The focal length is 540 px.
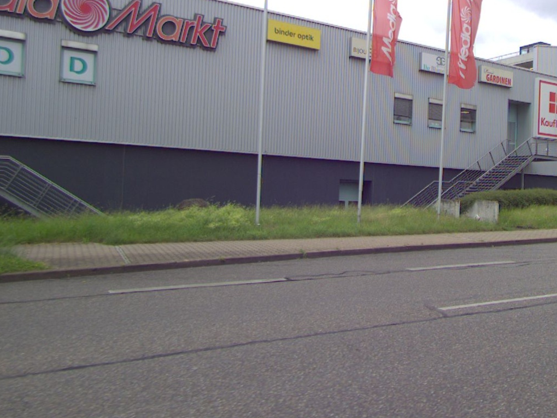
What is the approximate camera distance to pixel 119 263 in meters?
10.7

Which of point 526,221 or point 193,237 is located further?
point 526,221

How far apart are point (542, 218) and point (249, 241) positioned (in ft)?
41.4

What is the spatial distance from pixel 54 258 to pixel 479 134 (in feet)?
95.5

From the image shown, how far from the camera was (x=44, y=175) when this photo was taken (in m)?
20.8

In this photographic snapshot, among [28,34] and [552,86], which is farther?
[552,86]

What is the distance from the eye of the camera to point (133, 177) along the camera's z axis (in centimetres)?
2480

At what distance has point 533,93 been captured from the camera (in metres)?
35.5

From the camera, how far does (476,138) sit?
33486mm

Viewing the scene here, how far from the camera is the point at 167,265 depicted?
1103cm

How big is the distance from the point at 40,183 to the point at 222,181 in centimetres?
833

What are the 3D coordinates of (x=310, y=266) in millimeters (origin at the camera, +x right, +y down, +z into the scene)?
(649, 1061, 10566)

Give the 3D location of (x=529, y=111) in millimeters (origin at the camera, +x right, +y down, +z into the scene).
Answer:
(17501, -6474, 35582)

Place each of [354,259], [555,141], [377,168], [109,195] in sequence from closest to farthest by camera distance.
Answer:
[354,259] < [109,195] < [377,168] < [555,141]

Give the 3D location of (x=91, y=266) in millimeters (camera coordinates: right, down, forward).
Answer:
(-3409, 995, 10468)

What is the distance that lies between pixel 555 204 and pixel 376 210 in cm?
957

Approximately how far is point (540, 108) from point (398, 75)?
41.1 ft

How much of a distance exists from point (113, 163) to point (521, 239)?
17.2 meters

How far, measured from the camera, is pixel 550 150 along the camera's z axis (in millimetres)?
36779

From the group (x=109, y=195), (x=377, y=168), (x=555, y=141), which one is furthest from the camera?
(x=555, y=141)

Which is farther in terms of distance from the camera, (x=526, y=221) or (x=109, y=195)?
(x=109, y=195)

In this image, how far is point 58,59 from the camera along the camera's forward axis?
2315 centimetres

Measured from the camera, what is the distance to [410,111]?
102 ft
